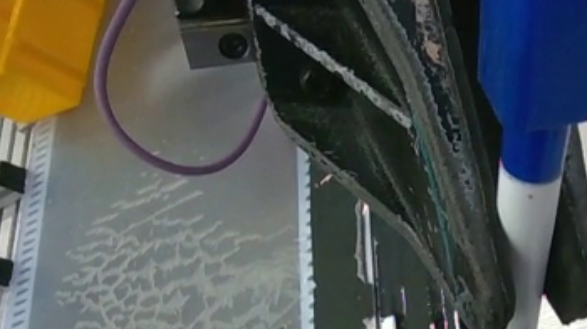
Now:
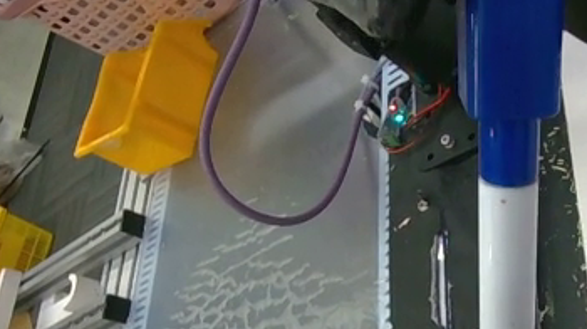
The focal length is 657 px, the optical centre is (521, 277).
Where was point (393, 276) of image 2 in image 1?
[315, 233]
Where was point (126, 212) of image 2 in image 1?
[2, 164]
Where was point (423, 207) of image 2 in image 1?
hidden
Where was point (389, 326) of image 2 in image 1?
[313, 284]
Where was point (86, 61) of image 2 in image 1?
out of view
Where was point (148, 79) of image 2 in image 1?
[24, 15]
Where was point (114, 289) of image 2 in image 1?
out of view
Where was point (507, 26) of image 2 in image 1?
moved
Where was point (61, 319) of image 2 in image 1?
out of view
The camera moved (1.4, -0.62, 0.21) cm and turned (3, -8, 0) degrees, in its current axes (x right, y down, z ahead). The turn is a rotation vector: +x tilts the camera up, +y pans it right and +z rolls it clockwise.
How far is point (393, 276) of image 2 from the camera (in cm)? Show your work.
Same point in image 1: (315, 233)
Lens distortion: small
Corrected for the turn = (315, 233) rotated by (-3, 8, 0) degrees = (412, 268)
Shift in x = 412 - 393 = 19 px
Pixels from centre = 412 - 521 = -109 px
Depth = (focal length × move right - pixels from centre × move ahead) / shift = (657 × 1.4 - (-109) × 0.21) / 19 = (919.8 - (-22.89)) / 19 = 942.69 / 19 = 49.6 cm
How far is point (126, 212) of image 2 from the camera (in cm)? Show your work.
Same point in image 1: (2, 164)
Lens distortion: too large to triangulate
Depth ≈ 75.3 cm
